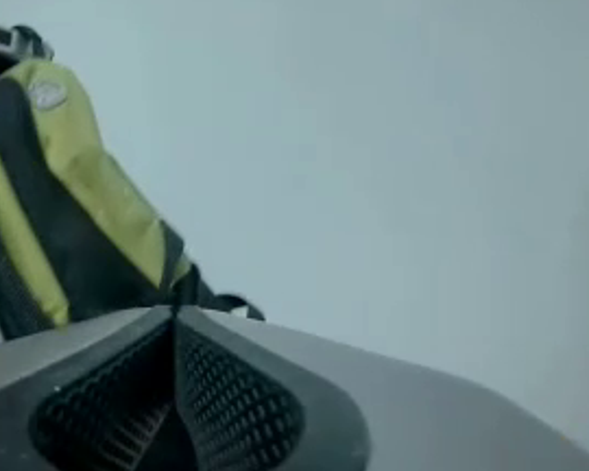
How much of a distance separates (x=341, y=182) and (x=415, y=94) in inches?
9.98

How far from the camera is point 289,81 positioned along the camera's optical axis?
59.8 cm

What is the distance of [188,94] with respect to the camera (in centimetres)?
55.4

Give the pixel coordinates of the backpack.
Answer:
(25,214)

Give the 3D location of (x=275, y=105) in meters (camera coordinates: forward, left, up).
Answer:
(0.593, 0.026, 0.240)

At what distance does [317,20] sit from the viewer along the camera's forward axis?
0.610m

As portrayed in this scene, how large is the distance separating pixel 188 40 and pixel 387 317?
2.131 ft

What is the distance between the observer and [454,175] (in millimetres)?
674

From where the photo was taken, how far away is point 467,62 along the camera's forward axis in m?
0.691

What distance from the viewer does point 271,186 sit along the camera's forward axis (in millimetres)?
589

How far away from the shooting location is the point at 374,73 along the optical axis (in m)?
0.638

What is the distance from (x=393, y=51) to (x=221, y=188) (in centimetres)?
46.6

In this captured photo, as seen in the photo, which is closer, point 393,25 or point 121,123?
point 121,123

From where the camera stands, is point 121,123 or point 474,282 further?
point 474,282

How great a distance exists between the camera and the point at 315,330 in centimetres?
61.0

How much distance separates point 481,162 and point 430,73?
21.1cm

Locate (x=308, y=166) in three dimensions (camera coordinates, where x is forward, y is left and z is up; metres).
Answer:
(0.604, -0.028, 0.122)
